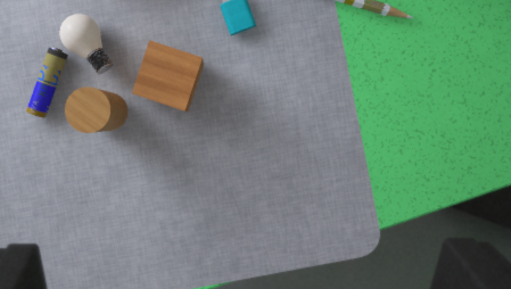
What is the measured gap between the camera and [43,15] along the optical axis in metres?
0.31

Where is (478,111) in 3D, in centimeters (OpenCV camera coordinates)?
(15.8, -2.5, 34.8)

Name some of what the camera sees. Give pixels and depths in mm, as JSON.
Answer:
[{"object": "cylinder", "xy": [96, 111], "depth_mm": 266}, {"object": "cube", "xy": [169, 75], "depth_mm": 289}, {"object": "plug", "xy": [235, 10], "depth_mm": 318}, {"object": "bulb", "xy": [84, 41], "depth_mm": 294}, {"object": "battery", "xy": [46, 82], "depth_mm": 303}]

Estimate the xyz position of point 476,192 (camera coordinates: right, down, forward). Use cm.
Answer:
(15.7, 3.5, 35.2)

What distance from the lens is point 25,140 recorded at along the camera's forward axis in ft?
1.04

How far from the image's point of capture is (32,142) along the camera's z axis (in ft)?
1.04

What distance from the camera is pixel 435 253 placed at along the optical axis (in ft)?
2.64

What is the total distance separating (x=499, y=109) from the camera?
35.0cm

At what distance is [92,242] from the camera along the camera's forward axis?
326 mm

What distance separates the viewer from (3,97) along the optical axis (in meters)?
0.31

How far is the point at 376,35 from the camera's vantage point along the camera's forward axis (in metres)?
0.34
